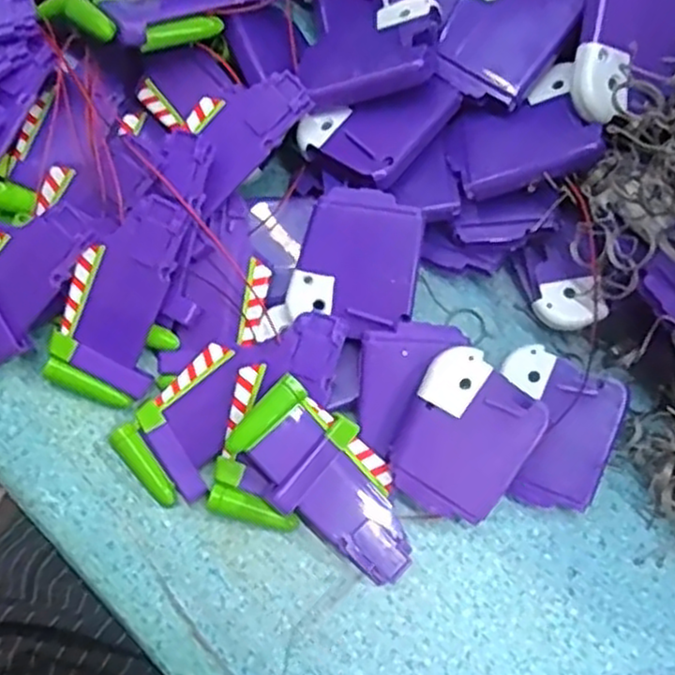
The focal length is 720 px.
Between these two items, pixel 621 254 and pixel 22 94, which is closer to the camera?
pixel 621 254

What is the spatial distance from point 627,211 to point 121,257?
20.1 cm

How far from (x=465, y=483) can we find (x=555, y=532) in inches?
1.99

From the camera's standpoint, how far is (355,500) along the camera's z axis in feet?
0.960

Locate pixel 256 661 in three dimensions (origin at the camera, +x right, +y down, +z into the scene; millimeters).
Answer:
(-33, 130, 289)

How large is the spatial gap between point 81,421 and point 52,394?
0.68 inches

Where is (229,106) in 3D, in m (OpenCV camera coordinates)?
(-0.046, -0.097, 0.308)

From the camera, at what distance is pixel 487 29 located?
30.2cm

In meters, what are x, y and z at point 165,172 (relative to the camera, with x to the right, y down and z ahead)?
(-0.070, -0.067, 0.297)

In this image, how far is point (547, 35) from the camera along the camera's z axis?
296 millimetres

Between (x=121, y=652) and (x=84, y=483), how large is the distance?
0.524 ft

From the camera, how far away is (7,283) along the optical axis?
30.0cm

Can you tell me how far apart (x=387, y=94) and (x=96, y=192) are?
0.414ft

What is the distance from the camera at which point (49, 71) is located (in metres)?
0.313

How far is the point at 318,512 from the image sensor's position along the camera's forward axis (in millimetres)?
289

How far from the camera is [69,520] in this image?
11.88 inches

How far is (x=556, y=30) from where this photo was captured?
0.969 feet

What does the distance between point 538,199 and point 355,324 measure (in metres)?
0.092

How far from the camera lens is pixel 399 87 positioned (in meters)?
0.300
